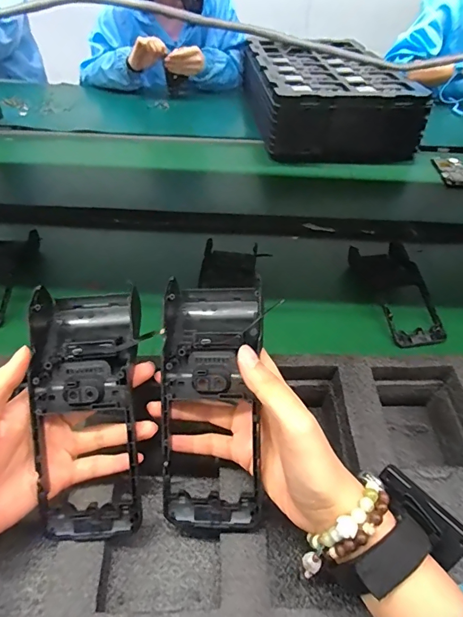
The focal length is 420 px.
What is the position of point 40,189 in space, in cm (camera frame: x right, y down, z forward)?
(-39.8, -24.8, 87.4)

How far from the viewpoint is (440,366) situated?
0.41 meters

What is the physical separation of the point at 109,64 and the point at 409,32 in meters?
0.82

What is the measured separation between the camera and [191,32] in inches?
45.87

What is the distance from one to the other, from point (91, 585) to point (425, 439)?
33.8 centimetres

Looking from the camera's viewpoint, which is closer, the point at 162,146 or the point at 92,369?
the point at 92,369

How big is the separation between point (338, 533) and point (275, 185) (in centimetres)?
78.3

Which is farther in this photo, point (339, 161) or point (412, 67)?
point (412, 67)

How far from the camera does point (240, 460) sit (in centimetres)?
32.0

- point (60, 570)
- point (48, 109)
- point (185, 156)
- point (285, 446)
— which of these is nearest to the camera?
point (285, 446)

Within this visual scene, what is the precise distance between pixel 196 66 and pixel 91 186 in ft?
1.50

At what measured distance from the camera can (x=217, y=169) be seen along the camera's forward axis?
0.93m

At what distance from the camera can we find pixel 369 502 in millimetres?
259

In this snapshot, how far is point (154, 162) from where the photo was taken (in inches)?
36.55

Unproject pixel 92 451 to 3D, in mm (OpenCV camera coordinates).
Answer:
(-105, 108, 320)

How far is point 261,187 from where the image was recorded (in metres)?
0.92

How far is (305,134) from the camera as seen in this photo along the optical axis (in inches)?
34.32

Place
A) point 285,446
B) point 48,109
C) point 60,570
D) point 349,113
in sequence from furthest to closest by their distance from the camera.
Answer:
point 48,109, point 349,113, point 60,570, point 285,446

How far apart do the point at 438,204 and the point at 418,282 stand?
36.9 cm

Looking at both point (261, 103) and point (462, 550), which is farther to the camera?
point (261, 103)

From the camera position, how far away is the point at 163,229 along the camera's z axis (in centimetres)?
71.3

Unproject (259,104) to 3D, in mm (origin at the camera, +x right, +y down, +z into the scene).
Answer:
(69, -495, 1020)

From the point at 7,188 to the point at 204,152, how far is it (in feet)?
1.38
